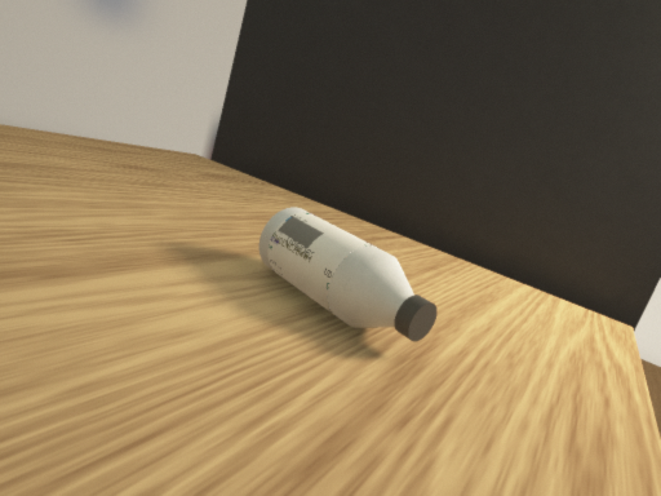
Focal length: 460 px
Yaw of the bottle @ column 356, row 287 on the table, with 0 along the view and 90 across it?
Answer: 45 degrees
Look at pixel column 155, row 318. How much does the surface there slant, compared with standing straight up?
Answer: 90 degrees
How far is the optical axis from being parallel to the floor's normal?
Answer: 77 degrees
